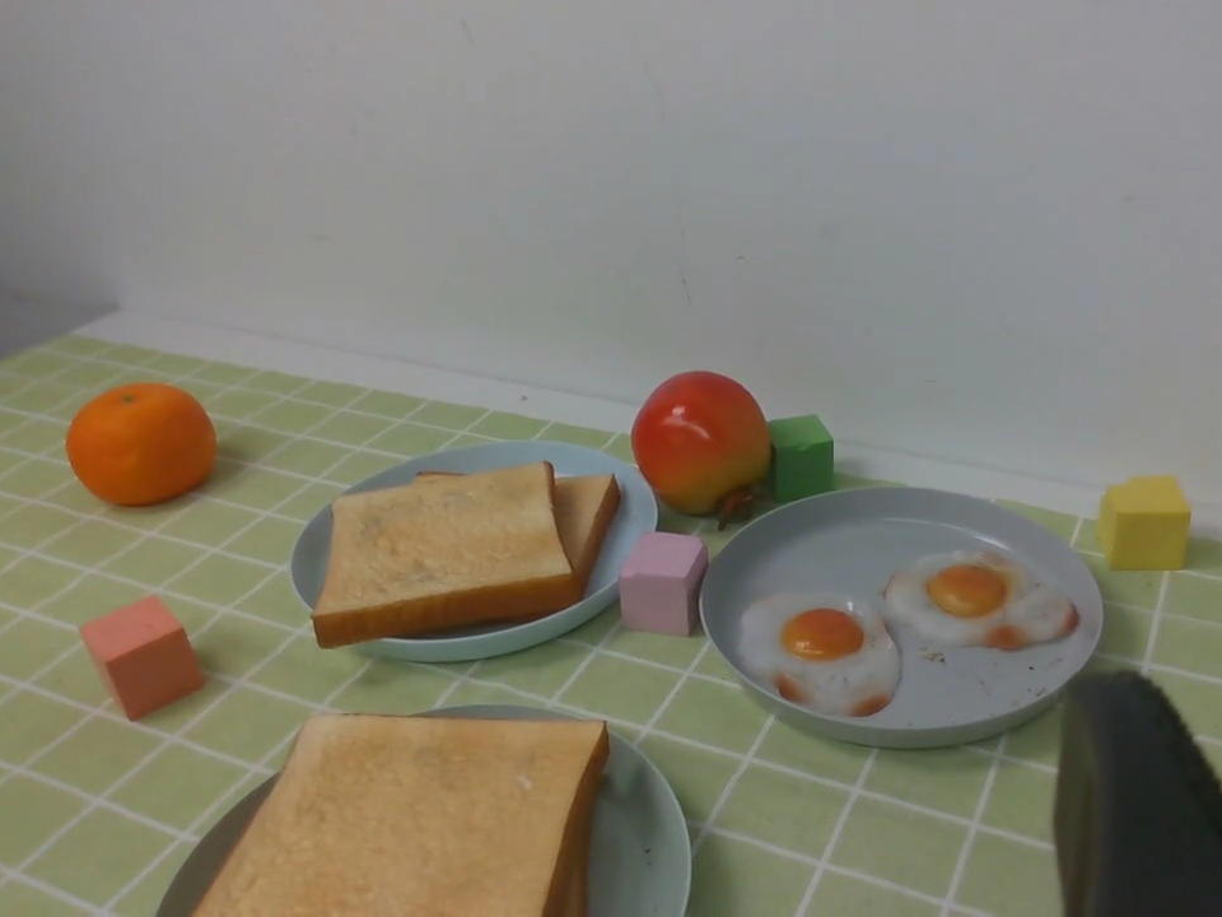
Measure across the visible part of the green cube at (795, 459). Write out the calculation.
Physical size ≈ 3.5 cm
Edge pixels: (772, 462), (834, 454)
Apparent size = √((834 - 772)² + (462 - 454)²) = 63 px
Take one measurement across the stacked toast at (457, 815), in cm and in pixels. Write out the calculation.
Physical size ≈ 11.7 cm
Edge pixels: (253, 815), (592, 815)
Apparent size = 592 - 253 = 339 px
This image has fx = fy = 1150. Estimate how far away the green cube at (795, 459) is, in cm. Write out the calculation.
Distance = focal length × physical size / apparent size = 1150 × 3.5 / 63 = 63.9 cm
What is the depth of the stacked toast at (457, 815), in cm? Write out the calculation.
Distance = focal length × physical size / apparent size = 1150 × 11.7 / 339 = 39.7 cm
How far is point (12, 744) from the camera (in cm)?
50.9
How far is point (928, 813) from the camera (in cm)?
45.1
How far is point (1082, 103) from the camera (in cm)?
55.5
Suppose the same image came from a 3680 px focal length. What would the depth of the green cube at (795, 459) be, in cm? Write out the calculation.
Distance = focal length × physical size / apparent size = 3680 × 3.5 / 63 = 204.4 cm
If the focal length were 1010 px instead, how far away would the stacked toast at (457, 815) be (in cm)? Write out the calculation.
Distance = focal length × physical size / apparent size = 1010 × 11.7 / 339 = 34.9 cm
